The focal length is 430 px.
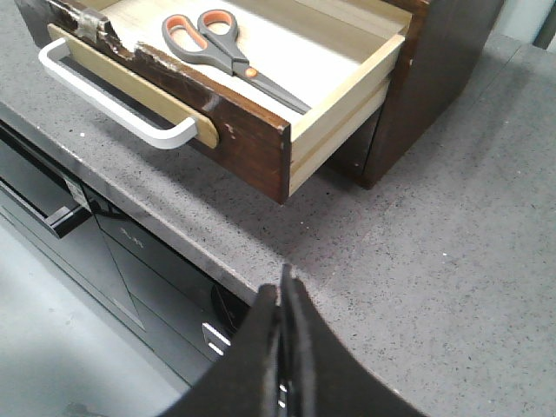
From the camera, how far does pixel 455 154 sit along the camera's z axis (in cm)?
51.5

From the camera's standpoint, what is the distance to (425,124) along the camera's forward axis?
0.517 m

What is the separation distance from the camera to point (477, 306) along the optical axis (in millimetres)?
387

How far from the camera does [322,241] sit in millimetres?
423

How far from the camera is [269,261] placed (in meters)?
0.405

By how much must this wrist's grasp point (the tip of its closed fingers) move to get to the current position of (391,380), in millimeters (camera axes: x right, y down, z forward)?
(89, 112, 224)

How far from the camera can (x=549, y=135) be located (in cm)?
54.7

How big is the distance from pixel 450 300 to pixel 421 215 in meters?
0.096

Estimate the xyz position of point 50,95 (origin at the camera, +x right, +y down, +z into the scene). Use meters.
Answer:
(-0.281, -0.128, 0.539)

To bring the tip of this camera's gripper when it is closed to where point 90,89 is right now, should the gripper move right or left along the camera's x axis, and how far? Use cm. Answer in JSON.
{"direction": "left", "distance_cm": 14.5}

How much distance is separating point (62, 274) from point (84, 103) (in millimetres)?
1041

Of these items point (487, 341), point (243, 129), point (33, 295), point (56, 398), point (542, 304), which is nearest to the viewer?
point (243, 129)

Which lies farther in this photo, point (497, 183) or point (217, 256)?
point (497, 183)

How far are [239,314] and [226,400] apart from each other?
0.460m

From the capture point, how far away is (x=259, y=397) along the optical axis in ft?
0.214

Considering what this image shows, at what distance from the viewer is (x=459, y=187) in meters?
0.480

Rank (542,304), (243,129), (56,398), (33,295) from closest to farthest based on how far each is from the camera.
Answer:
(243,129)
(542,304)
(56,398)
(33,295)

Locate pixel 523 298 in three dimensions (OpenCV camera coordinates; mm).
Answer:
(227, 91, 395)

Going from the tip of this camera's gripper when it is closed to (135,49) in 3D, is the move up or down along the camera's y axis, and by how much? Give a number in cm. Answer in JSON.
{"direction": "up", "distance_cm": 14.1}

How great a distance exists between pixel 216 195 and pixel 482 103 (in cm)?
38.5

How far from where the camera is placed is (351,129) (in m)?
0.355

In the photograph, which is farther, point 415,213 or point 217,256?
point 415,213

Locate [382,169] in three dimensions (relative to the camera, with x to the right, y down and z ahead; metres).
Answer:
(0.118, -0.031, 0.469)

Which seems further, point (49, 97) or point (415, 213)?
point (49, 97)

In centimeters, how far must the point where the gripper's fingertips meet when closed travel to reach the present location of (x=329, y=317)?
26.9

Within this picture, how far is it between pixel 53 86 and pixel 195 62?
0.253 meters

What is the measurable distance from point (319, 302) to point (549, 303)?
211mm
